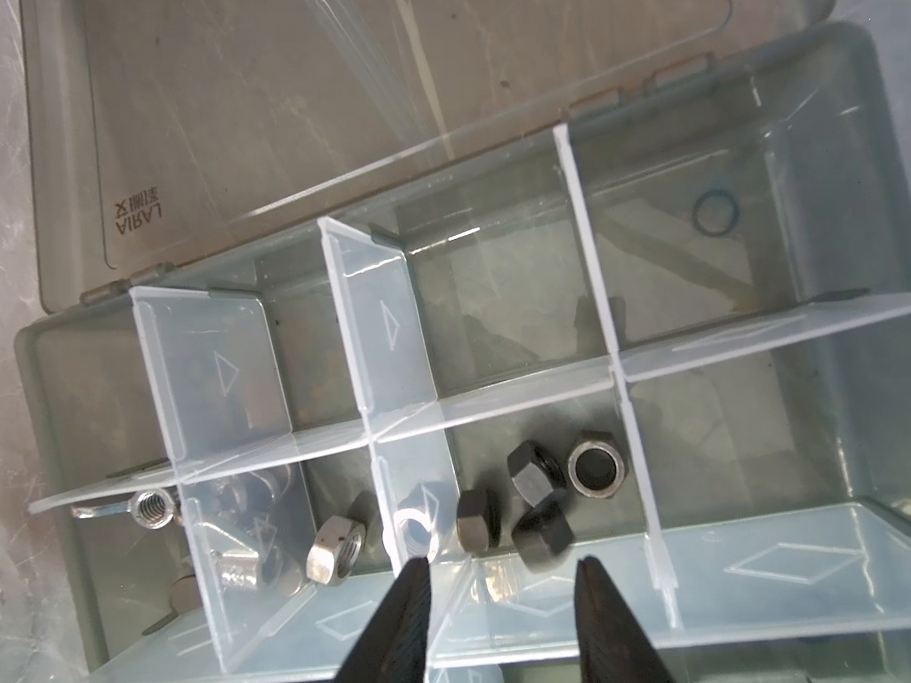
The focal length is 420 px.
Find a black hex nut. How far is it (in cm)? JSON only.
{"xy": [542, 534], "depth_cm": 14.6}
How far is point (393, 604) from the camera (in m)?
0.078
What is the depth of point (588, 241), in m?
0.106
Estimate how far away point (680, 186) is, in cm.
15.0
